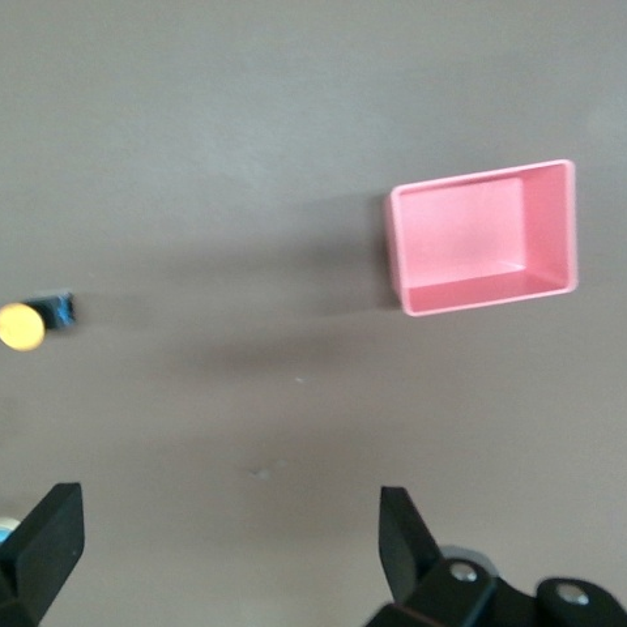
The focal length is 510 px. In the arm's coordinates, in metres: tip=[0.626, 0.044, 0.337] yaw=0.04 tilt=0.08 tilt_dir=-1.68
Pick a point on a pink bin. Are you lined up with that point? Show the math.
Pink bin: at (485, 238)
Spot straight below the gripper: (259, 308)
Offset right in the picture ≈ 0.216 m
Offset up in the picture ≈ 0.065 m
Picture right, in the arm's axes = (cos(yaw), sin(yaw)) = (cos(0.04), sin(0.04)) = (0.999, 0.040)
Picture up, in the arm's axes = (-sin(yaw), cos(yaw)) = (-0.040, 0.999)
Move = offset right × picture right + offset up × picture up = 0.216 × (0.999, 0.040) + 0.065 × (-0.040, 0.999) = (0.213, 0.074) m
Goal = tip + move = (0.626, 0.044) + (0.213, 0.074) = (0.839, 0.118) m
Length of the move = √(0.213² + 0.074²) = 0.225 m
Lined up (within 0.02 m)? 0.225 ≥ 0.02, so no
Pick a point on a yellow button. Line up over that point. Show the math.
Yellow button: at (21, 329)
Spot straight below the gripper: (259, 308)
Offset right in the picture ≈ -0.195 m
Offset up in the picture ≈ 0.000 m
Picture right, in the arm's axes = (cos(yaw), sin(yaw)) = (cos(0.04), sin(0.04)) = (0.999, 0.040)
Picture up, in the arm's axes = (-sin(yaw), cos(yaw)) = (-0.040, 0.999)
Move = offset right × picture right + offset up × picture up = -0.195 × (0.999, 0.040) + 0.000 × (-0.040, 0.999) = (-0.195, -0.008) m
Goal = tip + move = (0.626, 0.044) + (-0.195, -0.008) = (0.431, 0.036) m
Length of the move = √((-0.195)² + (-0.008)²) = 0.195 m
Already lined up (within 0.02 m)? 0.195 ≥ 0.02, so no
